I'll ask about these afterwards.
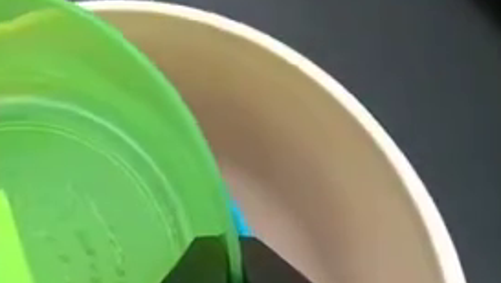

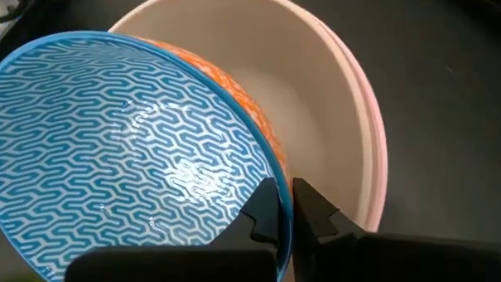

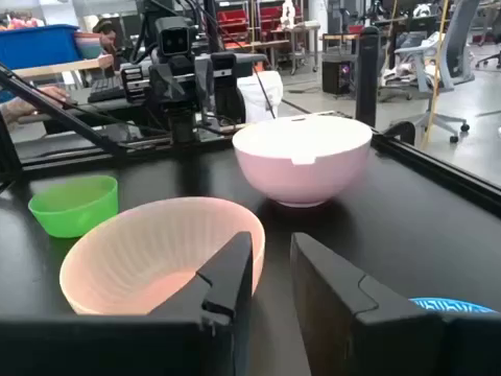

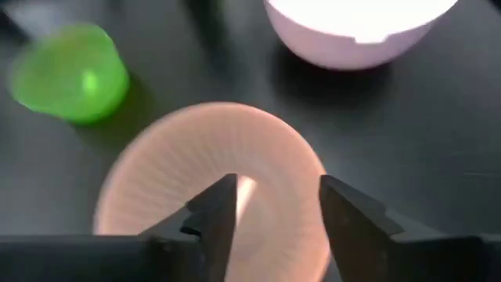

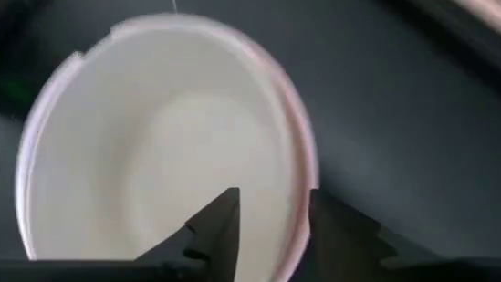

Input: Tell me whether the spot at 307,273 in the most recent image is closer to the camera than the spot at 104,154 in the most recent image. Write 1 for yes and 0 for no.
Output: 0
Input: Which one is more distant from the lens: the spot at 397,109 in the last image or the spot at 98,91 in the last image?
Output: spot at 397,109 in the last image
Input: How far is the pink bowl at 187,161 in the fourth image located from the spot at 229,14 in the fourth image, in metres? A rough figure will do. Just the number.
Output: 0.26
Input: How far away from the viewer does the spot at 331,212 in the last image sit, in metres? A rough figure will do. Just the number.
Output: 0.08
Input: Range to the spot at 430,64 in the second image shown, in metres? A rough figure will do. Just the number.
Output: 0.22
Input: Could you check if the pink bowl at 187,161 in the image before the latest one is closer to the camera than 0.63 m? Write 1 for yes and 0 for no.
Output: 1
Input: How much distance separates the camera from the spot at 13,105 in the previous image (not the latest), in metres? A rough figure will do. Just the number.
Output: 0.37
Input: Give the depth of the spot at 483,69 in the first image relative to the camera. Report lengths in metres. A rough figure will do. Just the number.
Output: 0.28
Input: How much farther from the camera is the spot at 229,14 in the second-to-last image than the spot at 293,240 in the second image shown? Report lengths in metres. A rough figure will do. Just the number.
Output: 0.32
